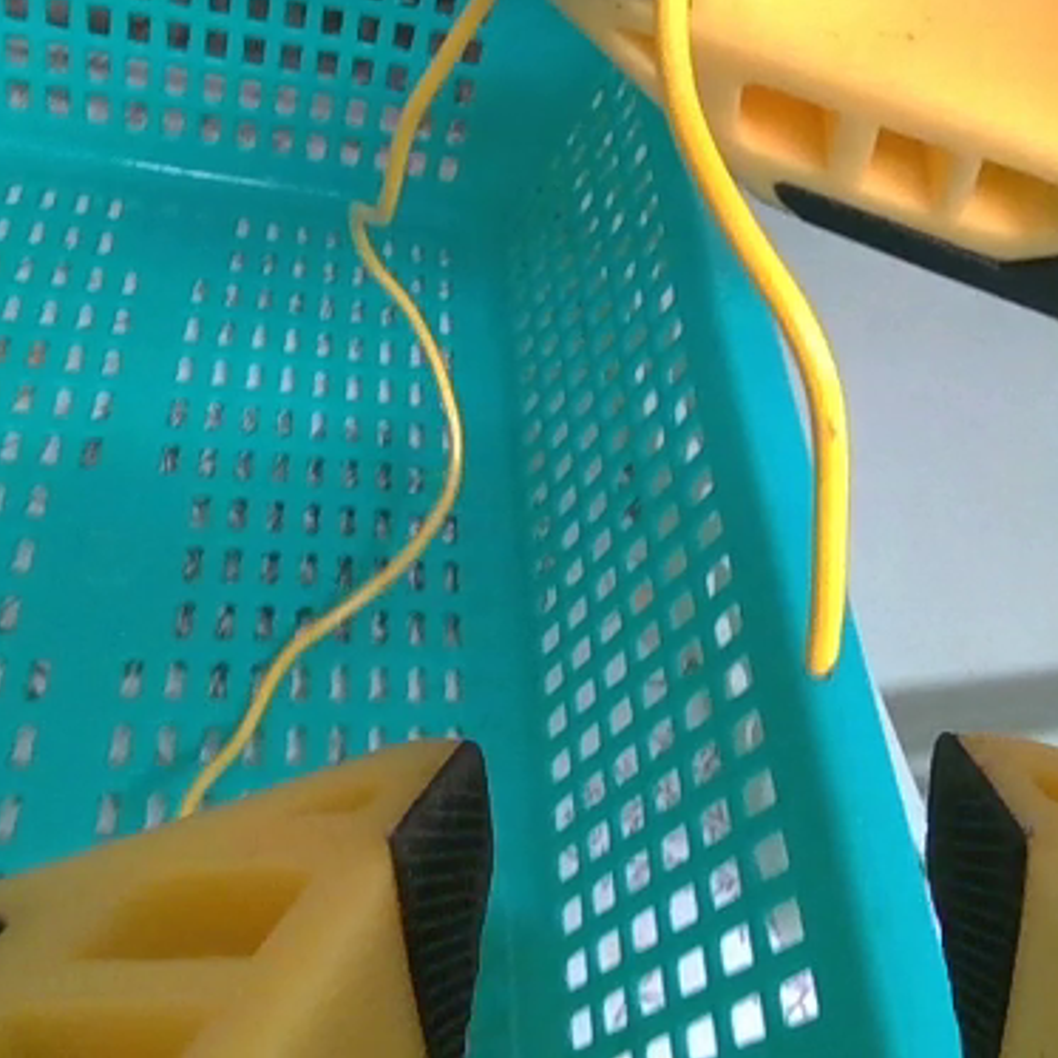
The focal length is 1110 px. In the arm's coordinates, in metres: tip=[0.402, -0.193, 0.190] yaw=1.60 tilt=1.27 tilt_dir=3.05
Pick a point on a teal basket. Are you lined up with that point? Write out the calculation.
Teal basket: pixel (628, 554)
Spot straight below the gripper: below the image
Error right in the image ≈ 0.022 m
Error up in the image ≈ 0.106 m
Image right, in the arm's axes = (cos(yaw), sin(yaw)) = (cos(1.60), sin(1.60)) = (-0.029, 1.000)
Image up, in the arm's axes = (-sin(yaw), cos(yaw)) = (-1.000, -0.029)
Move = error right × image right + error up × image up = 0.022 × (-0.029, 1.000) + 0.106 × (-1.000, -0.029) = (-0.107, 0.019) m
Goal = tip + move = (0.402, -0.193) + (-0.107, 0.019) = (0.295, -0.174) m
Length of the move = √((-0.107)² + 0.019²) = 0.109 m
Lined up (within 0.02 m)? 0.109 ≥ 0.02, so no
